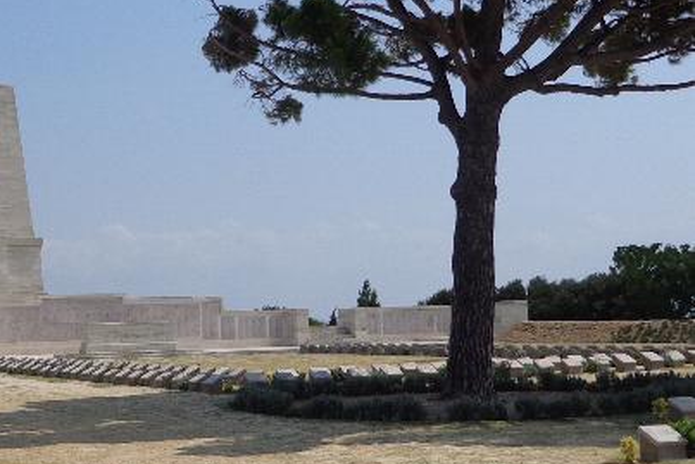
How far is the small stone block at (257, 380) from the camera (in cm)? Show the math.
Edge pixels: (242, 380), (269, 380)
Physical span: about 34.0 cm
Apparent span = 269 - 242 = 27 px
Focal length: about 1210 px
Depth = focal length * physical span / apparent span = 1210 * 34.0 / 27 = 1523.7 cm
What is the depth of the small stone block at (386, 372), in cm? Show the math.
Edge pixels: (373, 370), (402, 372)
Physical span: about 39.6 cm
Apparent span = sqrt((402 - 373)^2 + (372 - 370)^2) = 29 px
Depth = focal length * physical span / apparent span = 1210 * 39.6 / 29 = 1652.3 cm
